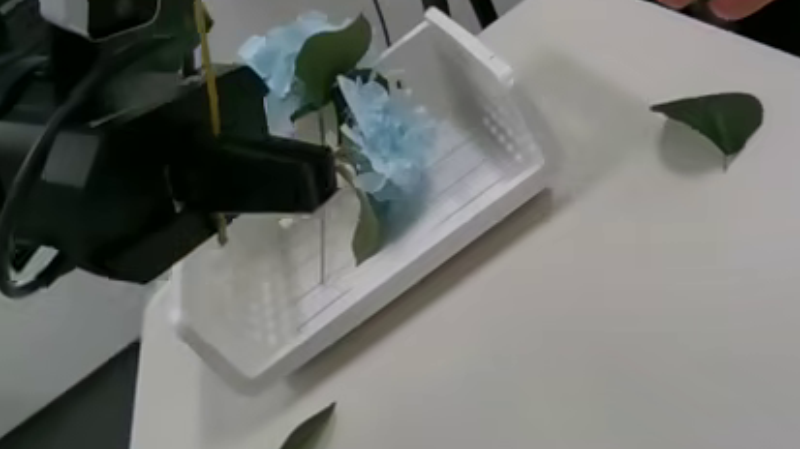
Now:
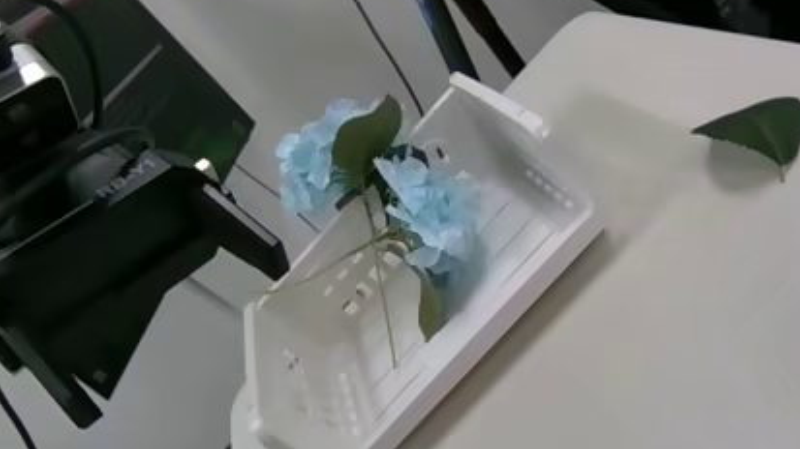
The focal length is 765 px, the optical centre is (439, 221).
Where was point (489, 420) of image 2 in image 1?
[405, 348]
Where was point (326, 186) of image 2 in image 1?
[284, 96]
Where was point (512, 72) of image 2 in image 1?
[483, 22]
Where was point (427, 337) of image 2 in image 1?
[358, 261]
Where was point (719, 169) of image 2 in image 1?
[668, 148]
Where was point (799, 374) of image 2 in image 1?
[704, 347]
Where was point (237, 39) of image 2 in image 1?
out of view
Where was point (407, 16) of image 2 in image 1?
out of view
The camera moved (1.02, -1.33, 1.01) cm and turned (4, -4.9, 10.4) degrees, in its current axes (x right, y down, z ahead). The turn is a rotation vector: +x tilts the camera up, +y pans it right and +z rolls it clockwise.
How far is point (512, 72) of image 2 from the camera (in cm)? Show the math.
Same point in image 1: (483, 22)
Lens distortion: small
Corrected for the turn = (483, 22) rotated by (-4, 4.9, -10.4) degrees = (516, 66)
Disparity in y = 66 − 72 = -6 px, too small to triangulate
Estimated depth ≈ 143.4 cm
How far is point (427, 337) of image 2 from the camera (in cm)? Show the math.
Same point in image 1: (358, 261)
Lens distortion: small
Corrected for the turn = (358, 261) rotated by (-4, 4.9, -10.4) degrees = (436, 322)
Disparity in y = 322 − 337 = -15 px
Pixels from centre = 322 − 221 = 101 px
Depth = (focal length × move down − pixels from centre × move ahead) ÷ disparity = (765 × (-1.33) − 101 × 1.01) ÷ (-15) = (-1017.45 − 102.01) ÷ (-15) = -1119.46 ÷ (-15) = 74.6 cm
